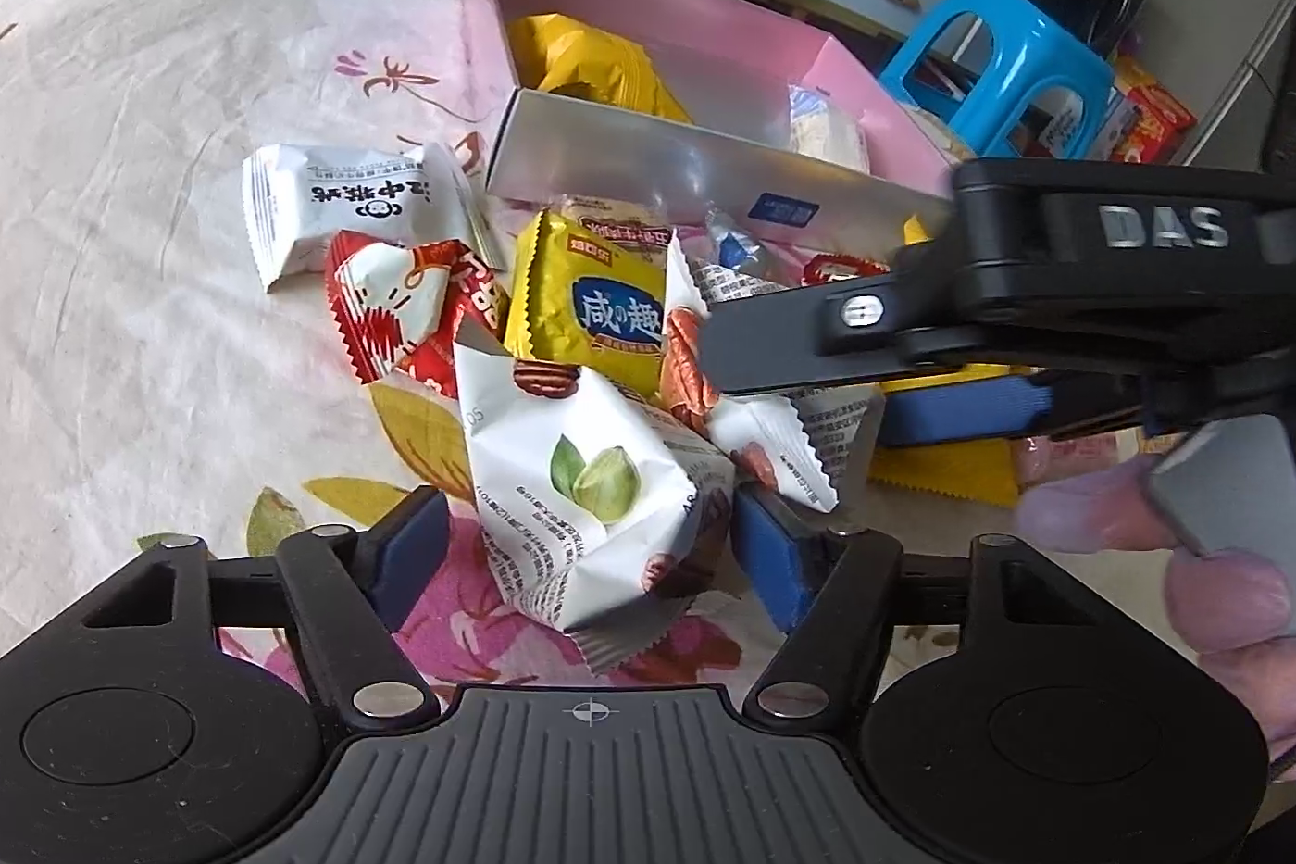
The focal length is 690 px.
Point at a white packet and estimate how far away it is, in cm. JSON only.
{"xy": [605, 507], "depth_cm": 12.2}
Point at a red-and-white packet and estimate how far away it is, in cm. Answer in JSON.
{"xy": [400, 302], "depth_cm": 16.8}
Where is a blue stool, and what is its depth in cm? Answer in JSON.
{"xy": [1033, 59], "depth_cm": 90.9}
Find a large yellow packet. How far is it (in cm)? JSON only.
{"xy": [585, 302], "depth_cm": 18.8}
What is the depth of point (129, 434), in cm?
14.7
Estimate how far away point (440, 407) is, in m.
0.18
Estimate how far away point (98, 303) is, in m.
0.17
